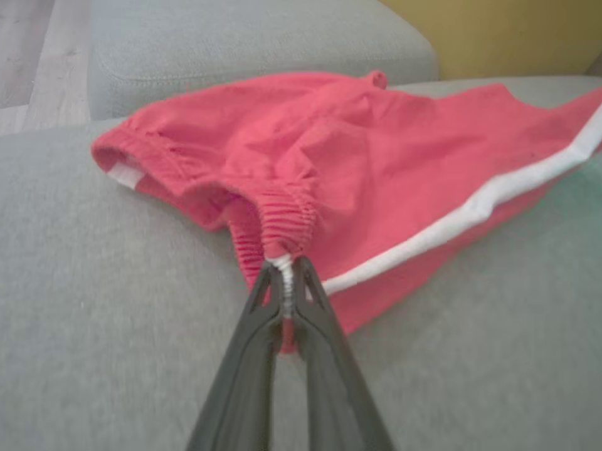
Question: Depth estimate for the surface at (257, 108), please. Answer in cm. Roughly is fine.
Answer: 24 cm

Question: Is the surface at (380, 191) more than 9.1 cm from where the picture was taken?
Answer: Yes

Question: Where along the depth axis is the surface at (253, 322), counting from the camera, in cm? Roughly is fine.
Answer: 8 cm

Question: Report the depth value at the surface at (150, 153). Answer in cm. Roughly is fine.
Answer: 17 cm

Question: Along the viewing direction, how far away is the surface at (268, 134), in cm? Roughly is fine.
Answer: 21 cm

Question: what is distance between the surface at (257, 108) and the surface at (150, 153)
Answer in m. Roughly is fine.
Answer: 0.10 m

